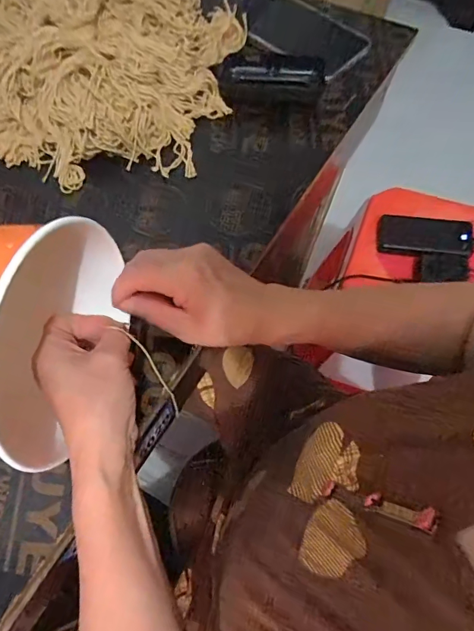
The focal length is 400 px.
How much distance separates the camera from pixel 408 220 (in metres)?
0.819

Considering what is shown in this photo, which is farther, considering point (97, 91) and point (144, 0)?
point (144, 0)

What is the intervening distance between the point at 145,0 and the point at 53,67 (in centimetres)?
12.7

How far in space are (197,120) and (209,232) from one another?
0.454ft

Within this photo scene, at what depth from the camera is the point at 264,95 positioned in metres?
0.470

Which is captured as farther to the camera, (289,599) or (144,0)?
(144,0)

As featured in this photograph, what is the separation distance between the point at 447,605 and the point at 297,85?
0.479 m

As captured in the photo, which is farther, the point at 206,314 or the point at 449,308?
the point at 449,308

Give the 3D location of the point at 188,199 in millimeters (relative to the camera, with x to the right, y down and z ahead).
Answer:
(-54, -116, 417)

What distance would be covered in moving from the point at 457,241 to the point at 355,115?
1.412 ft

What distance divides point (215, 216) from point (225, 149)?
85mm

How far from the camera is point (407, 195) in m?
0.889

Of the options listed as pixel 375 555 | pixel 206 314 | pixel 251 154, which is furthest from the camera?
pixel 251 154

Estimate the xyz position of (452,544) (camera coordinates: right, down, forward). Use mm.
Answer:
(89, 99, 181)

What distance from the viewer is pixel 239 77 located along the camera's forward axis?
0.470 metres

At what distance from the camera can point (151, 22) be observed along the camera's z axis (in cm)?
45.3

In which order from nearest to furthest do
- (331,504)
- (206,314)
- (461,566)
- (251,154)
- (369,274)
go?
(461,566) → (331,504) → (206,314) → (251,154) → (369,274)

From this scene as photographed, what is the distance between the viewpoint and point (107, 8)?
1.381 ft

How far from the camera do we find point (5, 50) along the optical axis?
43.4 cm

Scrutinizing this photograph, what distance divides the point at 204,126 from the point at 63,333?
293 millimetres

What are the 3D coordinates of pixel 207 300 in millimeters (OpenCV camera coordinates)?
(-24, -9, 291)

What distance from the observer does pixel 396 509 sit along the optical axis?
0.214 m

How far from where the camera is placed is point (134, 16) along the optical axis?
44.6 centimetres
